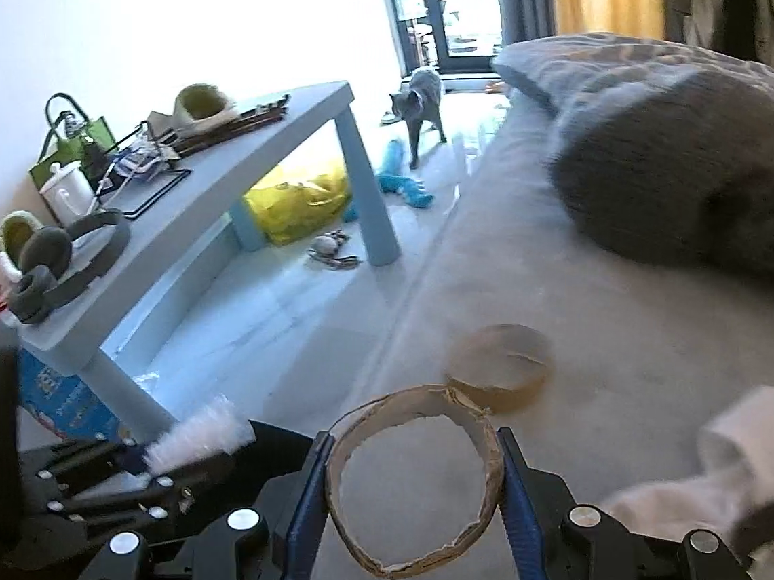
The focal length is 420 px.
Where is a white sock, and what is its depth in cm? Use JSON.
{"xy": [747, 463], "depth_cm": 13.5}
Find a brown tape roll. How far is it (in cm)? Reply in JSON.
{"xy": [499, 365], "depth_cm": 20.4}
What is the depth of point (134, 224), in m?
0.465
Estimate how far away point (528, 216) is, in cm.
32.7
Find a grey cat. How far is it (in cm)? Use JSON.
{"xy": [421, 100], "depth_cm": 123.2}
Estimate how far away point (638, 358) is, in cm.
21.7
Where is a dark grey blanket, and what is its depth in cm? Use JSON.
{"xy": [753, 178], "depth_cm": 18.5}
